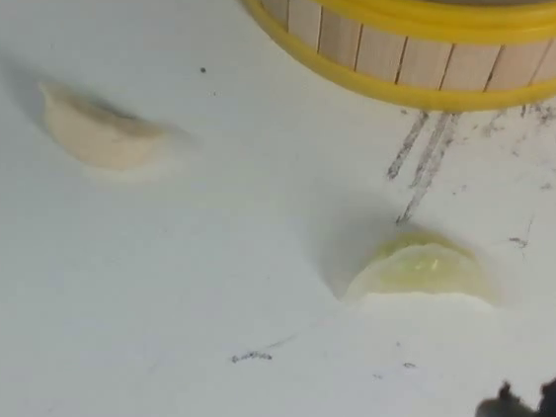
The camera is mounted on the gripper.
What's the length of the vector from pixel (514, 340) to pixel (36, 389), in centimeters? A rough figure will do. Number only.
20
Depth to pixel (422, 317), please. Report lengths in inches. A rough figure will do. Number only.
15
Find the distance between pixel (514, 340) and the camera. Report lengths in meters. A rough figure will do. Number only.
0.38
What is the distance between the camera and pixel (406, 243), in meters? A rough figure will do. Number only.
0.39
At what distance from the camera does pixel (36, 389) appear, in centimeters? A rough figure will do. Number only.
37
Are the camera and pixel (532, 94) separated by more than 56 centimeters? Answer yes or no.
No.
